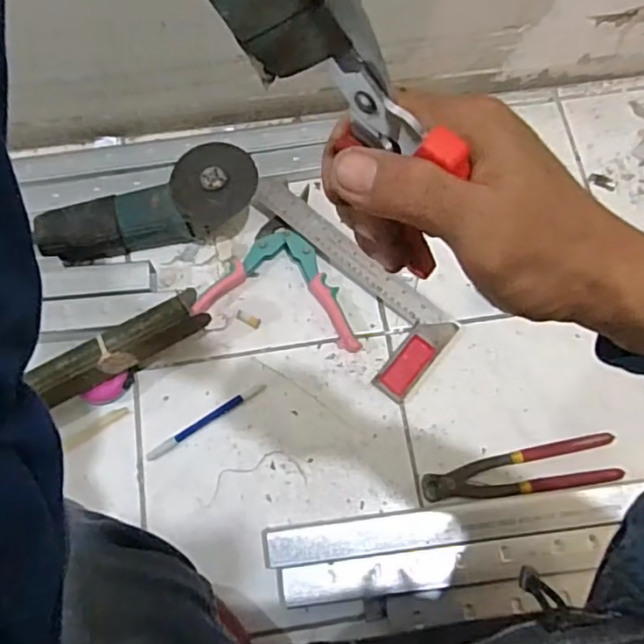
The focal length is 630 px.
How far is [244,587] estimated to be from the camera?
26.11 inches

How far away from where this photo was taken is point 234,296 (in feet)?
2.52

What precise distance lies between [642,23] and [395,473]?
646 millimetres

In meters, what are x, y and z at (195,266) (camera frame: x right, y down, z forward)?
(-0.158, -0.069, 0.782)

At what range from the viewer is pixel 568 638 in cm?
28.4

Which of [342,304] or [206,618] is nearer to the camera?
[206,618]

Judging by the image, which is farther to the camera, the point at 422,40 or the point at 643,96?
the point at 643,96

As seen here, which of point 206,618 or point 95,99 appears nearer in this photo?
point 206,618

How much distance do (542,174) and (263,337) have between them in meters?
0.56

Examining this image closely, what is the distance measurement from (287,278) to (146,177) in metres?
0.23

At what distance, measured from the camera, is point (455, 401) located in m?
0.73

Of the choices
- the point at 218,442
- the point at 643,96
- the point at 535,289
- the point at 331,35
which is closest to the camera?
the point at 331,35

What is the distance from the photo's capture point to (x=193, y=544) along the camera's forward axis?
67.5 centimetres

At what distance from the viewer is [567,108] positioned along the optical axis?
0.88m

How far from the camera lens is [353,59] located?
20.9 cm

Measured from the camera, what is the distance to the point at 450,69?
2.689 ft

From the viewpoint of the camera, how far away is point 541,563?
0.64m

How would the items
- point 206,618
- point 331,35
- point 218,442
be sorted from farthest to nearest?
1. point 218,442
2. point 206,618
3. point 331,35

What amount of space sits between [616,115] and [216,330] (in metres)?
0.63

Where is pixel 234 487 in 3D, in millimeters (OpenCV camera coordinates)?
(-98, 185, 698)

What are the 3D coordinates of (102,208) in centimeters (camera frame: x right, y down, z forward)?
(-26.2, -13.6, 74.9)

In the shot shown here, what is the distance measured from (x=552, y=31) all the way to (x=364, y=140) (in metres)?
0.68

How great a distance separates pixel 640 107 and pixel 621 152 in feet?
0.27
